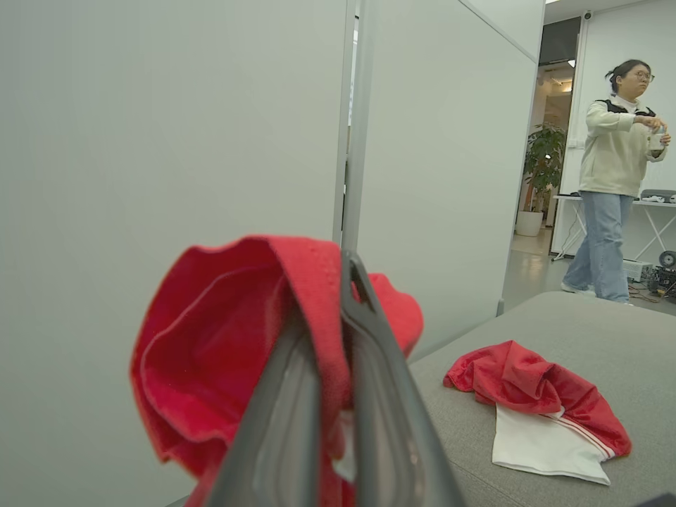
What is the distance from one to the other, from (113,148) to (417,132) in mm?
715

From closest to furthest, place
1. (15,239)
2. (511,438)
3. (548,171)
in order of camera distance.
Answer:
1. (15,239)
2. (511,438)
3. (548,171)

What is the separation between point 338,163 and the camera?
0.743 meters

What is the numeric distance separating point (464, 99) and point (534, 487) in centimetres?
97.3

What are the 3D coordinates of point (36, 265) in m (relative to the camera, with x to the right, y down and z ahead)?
(-0.391, 0.017, 0.418)

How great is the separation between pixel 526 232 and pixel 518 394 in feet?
14.991

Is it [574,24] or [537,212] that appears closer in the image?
[574,24]

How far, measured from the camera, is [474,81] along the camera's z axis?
104.4 cm

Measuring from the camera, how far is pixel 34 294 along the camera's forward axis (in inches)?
16.68

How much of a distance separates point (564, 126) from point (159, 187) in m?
4.679

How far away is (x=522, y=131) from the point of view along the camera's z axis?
1336 mm

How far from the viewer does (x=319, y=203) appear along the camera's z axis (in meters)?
0.732

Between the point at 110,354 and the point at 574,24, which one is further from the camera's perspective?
the point at 574,24

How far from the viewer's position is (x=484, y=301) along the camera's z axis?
4.616ft

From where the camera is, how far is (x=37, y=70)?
0.368 meters

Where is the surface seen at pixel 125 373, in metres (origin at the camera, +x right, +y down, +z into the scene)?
(-0.334, 0.190, 0.525)

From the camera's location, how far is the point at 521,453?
0.448 meters

